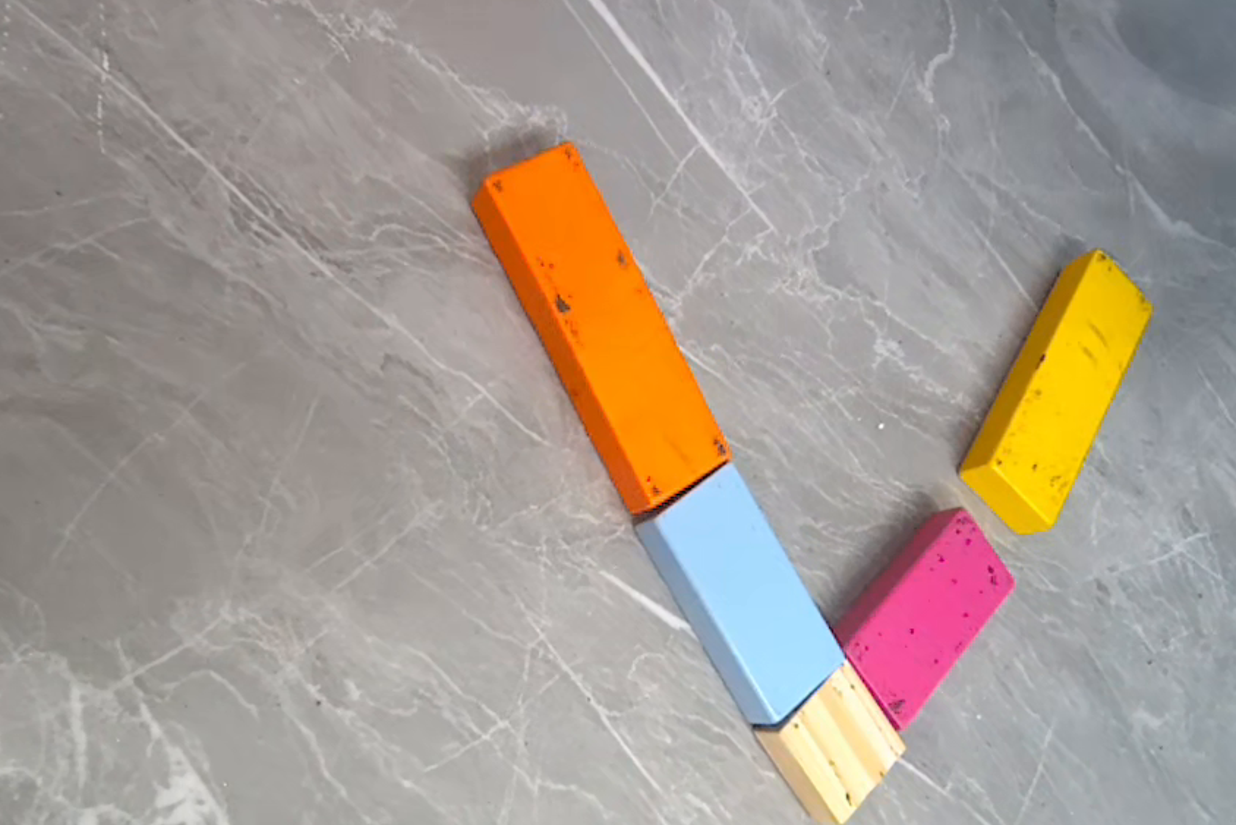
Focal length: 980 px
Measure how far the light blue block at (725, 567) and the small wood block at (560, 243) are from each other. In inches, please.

Measured point to point, the light blue block at (725, 567) and the small wood block at (560, 243) are 3.5 inches apart.

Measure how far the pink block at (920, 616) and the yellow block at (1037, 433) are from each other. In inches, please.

Measured point to point, the pink block at (920, 616) and the yellow block at (1037, 433) are 2.9 inches apart.

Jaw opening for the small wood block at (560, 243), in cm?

The span of the small wood block at (560, 243) from edge to edge is 3.2 centimetres.

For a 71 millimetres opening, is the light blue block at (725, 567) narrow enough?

Yes.

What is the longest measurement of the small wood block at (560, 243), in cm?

In the real world, the longest dimension of the small wood block at (560, 243) is about 8.8 centimetres.

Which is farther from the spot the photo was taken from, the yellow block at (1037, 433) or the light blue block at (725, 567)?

Ranking the yellow block at (1037, 433) and the light blue block at (725, 567) by depth, the farther comes out as the yellow block.

